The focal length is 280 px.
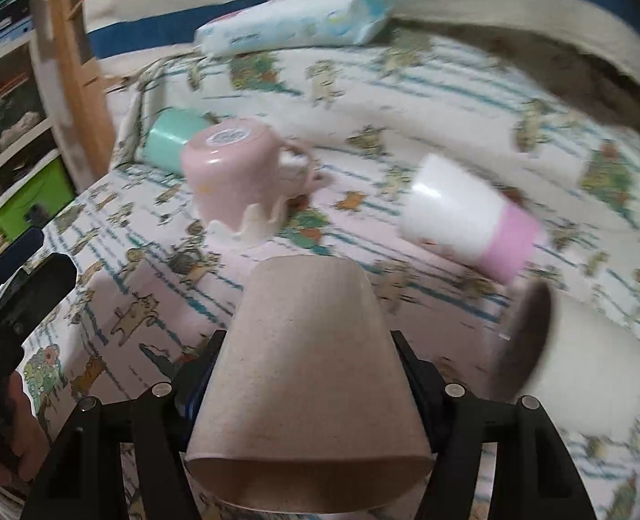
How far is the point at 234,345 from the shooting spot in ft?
0.277

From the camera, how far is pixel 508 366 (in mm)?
150

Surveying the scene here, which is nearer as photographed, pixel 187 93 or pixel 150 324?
pixel 150 324

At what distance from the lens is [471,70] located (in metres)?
0.170

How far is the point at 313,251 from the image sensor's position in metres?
0.233

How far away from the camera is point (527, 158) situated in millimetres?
179

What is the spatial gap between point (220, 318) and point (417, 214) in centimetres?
16.3

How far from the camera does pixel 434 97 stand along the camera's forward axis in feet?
0.633

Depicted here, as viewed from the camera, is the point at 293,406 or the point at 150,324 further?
the point at 150,324

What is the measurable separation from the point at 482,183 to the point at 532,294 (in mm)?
92

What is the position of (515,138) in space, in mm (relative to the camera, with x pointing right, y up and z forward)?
(167, 102, 176)

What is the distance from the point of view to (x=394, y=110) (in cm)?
21.6

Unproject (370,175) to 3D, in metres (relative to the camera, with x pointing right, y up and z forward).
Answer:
(0.057, 0.094, 0.296)

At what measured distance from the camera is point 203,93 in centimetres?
30.2

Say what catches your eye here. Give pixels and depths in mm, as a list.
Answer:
- beige cup [308, 387]: 70 mm

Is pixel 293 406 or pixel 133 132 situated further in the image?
pixel 133 132

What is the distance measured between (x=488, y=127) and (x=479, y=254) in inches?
4.32

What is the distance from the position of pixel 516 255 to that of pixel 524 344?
64 mm
